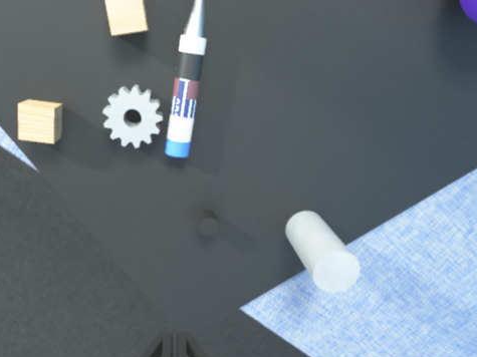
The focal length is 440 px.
- What planar move lines the claw up with the marker at (187, 82), no forward motion?
- Right by 8 mm, up by 81 mm
- Is the cylinder at (322, 253) less than 82 mm from the gripper's fingertips?
- No
- How far are the tips of the gripper jaws from the block at (39, 121)?
- 225 mm
- In the eye-in-hand camera, how far vertically is the gear at (122, 119) from the gripper's approach line?
- Up by 55 mm
- Along the approach axis only, how far from the fingertips to the block at (127, 16)?
- 196 mm
- Is the marker at (187, 82) beyond where the jaws end up after a 260 mm advance along their pointing direction?
- No
- What is the forward (approach-axis) distance from the jaw tips to the gear at (122, 119)?
- 199 mm
- According to the camera on the gripper, do we move up or down to point at the block at (127, 16)?
- Up
